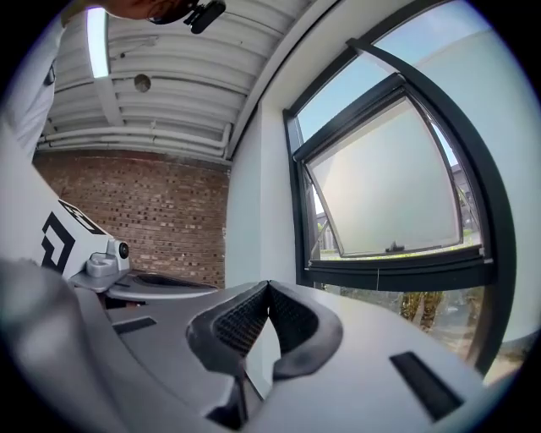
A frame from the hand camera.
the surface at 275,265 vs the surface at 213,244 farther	surface at 213,244
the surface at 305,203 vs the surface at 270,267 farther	surface at 305,203
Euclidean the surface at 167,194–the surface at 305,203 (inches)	65.2
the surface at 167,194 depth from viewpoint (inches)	54.2
